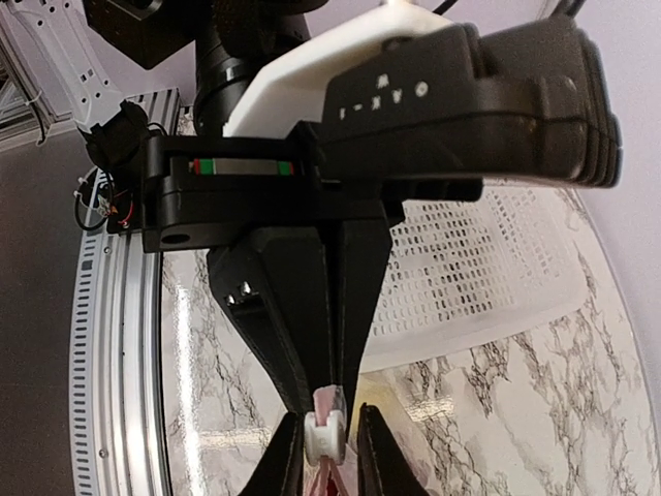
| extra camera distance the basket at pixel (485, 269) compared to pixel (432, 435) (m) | 0.102 |
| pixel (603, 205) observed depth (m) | 0.502 |
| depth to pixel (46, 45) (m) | 0.259 |
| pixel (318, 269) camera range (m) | 0.101 |
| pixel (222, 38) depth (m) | 0.114 |
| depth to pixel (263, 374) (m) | 0.387 |
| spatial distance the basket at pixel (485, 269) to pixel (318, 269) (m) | 0.430 |
